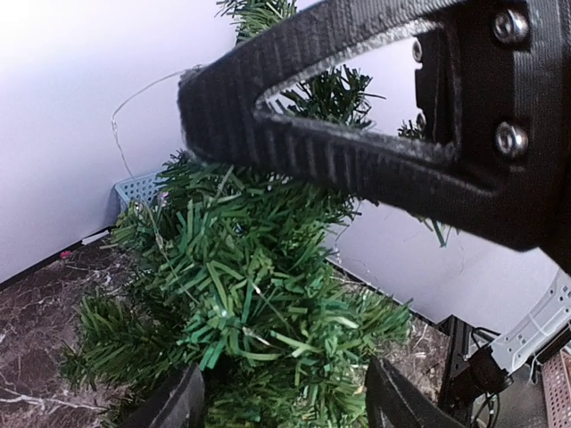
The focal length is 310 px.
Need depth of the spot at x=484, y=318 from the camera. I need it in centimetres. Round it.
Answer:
Roughly 60 centimetres
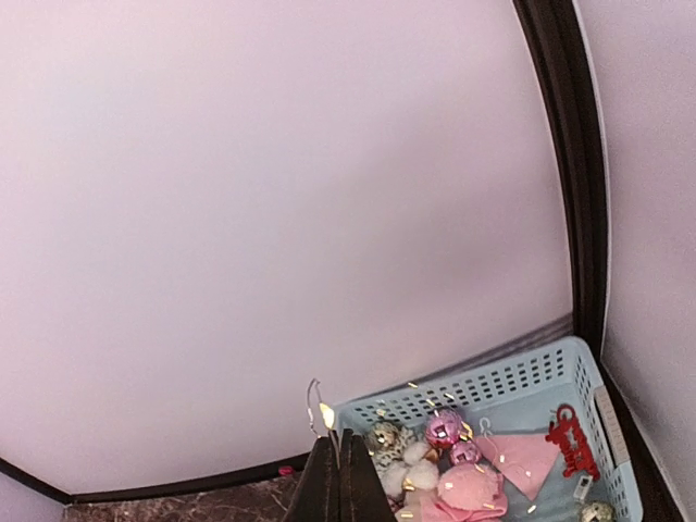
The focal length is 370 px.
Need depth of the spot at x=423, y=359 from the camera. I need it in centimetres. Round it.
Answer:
Roughly 39 centimetres
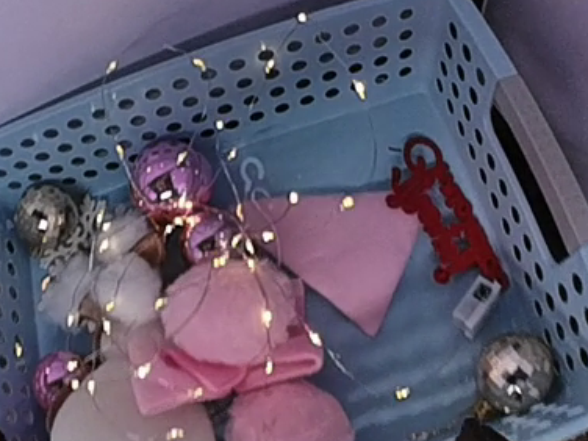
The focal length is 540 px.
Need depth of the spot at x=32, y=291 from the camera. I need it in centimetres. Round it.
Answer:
Roughly 29 centimetres
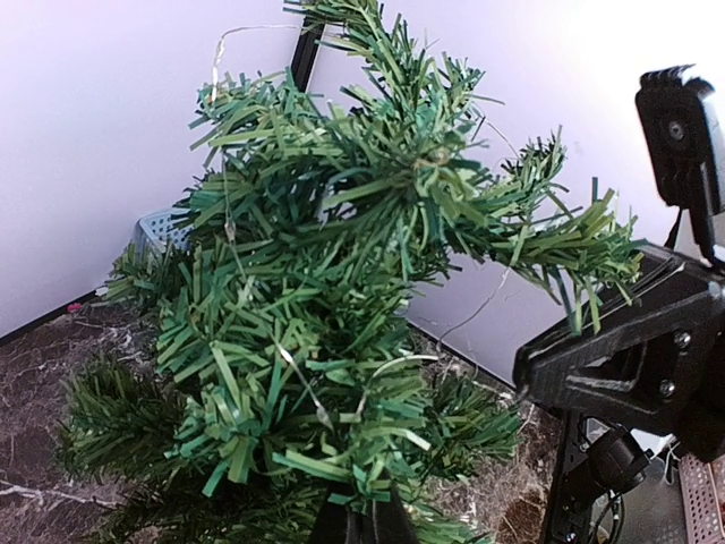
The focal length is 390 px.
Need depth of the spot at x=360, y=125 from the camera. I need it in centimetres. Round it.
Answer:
Roughly 10 centimetres
